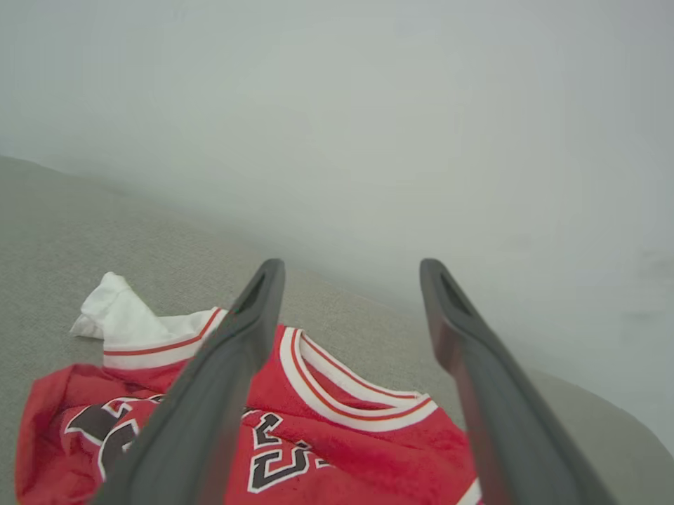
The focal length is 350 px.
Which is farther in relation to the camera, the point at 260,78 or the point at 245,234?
the point at 245,234

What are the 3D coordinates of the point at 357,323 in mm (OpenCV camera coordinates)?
(25, 83, 398)

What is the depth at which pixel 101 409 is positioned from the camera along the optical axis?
0.232 meters

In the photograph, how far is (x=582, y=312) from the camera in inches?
20.03

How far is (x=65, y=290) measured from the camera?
14.03 inches

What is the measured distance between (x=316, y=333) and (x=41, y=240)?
0.349 m

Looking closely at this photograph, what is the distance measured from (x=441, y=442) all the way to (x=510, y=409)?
0.827 ft

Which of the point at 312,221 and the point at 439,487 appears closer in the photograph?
the point at 439,487

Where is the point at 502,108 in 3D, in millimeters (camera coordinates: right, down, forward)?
(207, -181, 416)

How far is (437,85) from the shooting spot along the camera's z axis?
43.0 centimetres

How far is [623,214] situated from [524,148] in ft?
0.515

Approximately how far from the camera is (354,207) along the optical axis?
56.4 cm

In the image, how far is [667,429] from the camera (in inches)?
21.93

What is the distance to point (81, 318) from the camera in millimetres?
314

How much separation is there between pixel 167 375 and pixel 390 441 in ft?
0.589

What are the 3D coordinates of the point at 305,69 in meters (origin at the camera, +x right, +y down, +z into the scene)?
(-0.045, -0.260, 0.481)

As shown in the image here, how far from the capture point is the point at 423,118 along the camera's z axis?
0.457 metres

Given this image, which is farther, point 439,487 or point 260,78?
point 260,78

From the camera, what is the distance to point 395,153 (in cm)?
49.3

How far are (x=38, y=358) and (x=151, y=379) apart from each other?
11.7 centimetres

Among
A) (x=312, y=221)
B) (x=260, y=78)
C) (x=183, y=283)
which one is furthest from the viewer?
(x=312, y=221)

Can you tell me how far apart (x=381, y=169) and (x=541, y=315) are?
0.349 meters

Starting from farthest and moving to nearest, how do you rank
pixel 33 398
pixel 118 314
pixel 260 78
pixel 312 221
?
1. pixel 312 221
2. pixel 260 78
3. pixel 118 314
4. pixel 33 398
